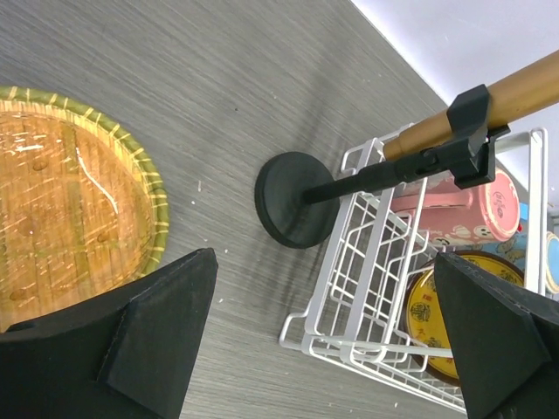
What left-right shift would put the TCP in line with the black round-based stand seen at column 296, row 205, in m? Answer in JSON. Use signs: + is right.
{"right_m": -0.033}
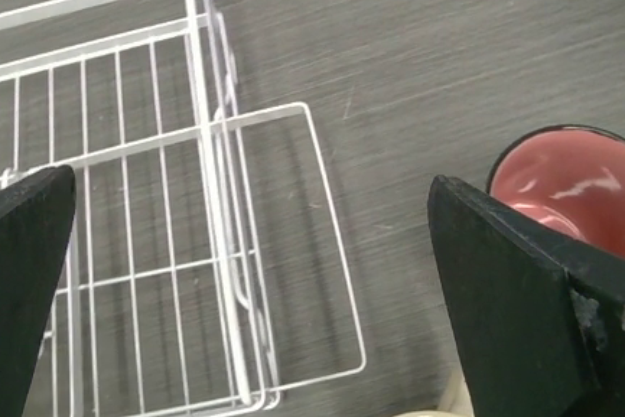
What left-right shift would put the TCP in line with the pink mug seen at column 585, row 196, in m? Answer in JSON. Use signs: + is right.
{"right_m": 0.158}
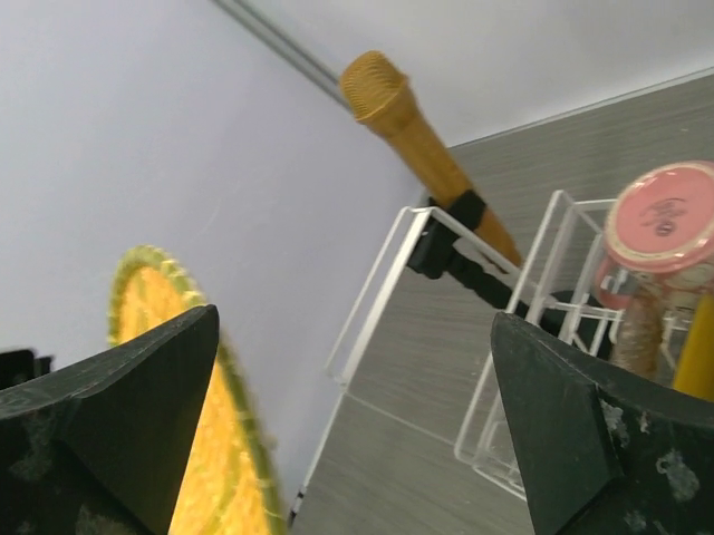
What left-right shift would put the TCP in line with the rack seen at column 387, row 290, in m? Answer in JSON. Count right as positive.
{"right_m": 0.023}
